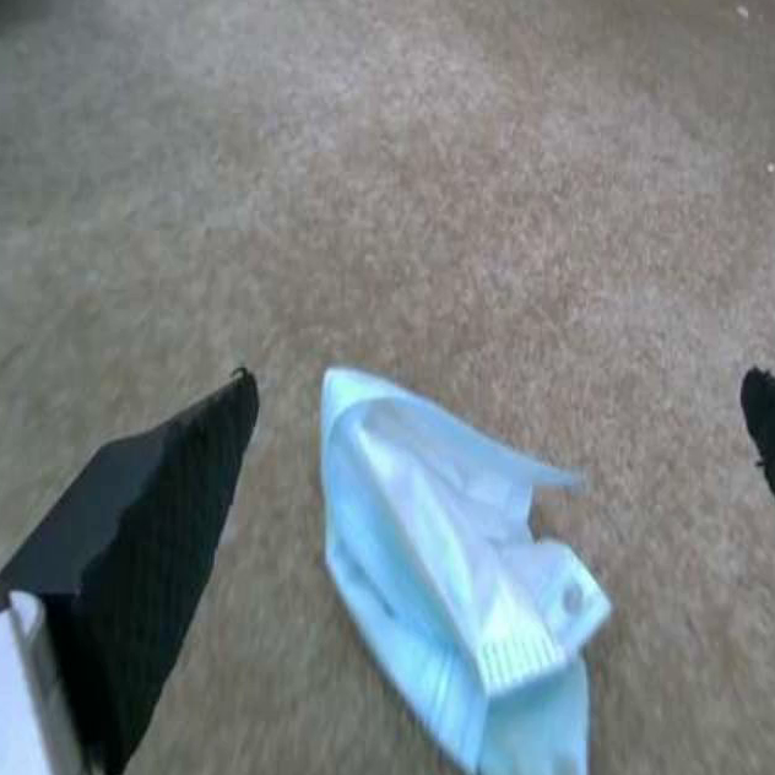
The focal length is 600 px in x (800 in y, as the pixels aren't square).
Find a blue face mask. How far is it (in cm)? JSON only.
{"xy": [476, 616], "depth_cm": 15.0}
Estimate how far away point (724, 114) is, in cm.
43.4
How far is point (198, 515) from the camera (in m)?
0.10
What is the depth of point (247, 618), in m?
0.17
